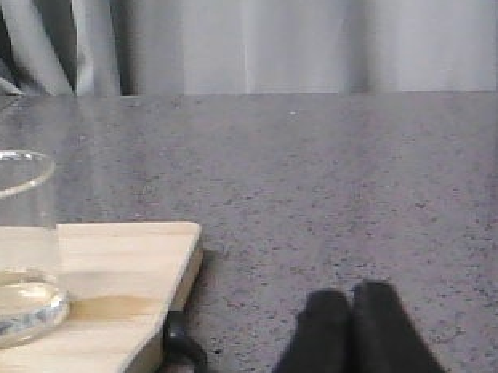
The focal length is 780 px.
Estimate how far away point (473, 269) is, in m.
0.38
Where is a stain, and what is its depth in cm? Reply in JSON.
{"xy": [114, 306], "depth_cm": 31.9}
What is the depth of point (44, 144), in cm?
57.7
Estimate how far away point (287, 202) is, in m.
0.47
